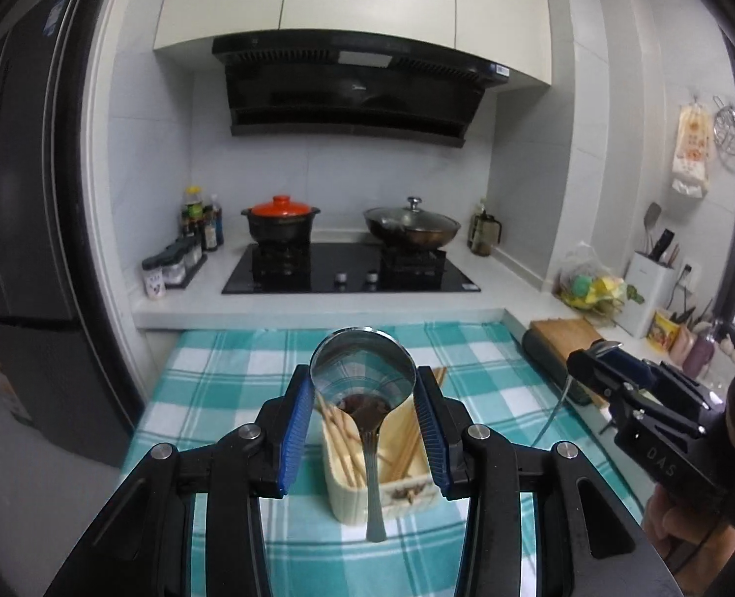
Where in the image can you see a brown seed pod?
I can't find the brown seed pod in this picture.
Where in the image do you see the lidded wok, and how far from the camera (in inches)?
(410, 223), 33.7 inches
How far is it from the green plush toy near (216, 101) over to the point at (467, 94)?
This image doesn't seem to have a green plush toy in it.
is there a cream utensil holder here
yes
Find a steel spoon. Give the pixel, then the depth in inches.
(364, 365), 4.6 inches
How far is the teal checked cloth near (226, 393) from me, looking through this camera?
20.0 inches
